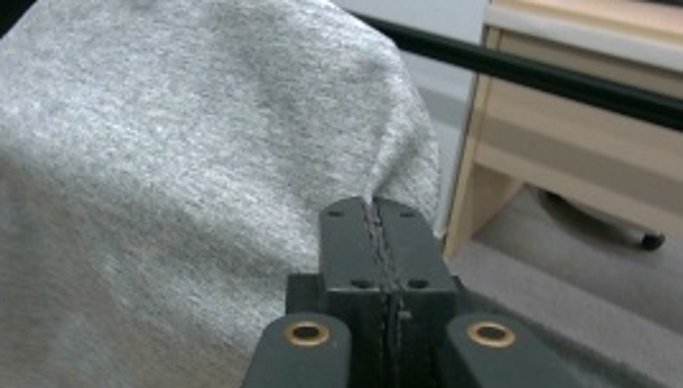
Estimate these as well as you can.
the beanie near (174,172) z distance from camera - 16 cm
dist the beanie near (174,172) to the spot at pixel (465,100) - 127 cm
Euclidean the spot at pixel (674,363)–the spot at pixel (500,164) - 61 cm
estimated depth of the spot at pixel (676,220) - 119 cm
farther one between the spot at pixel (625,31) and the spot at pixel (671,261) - the spot at pixel (671,261)
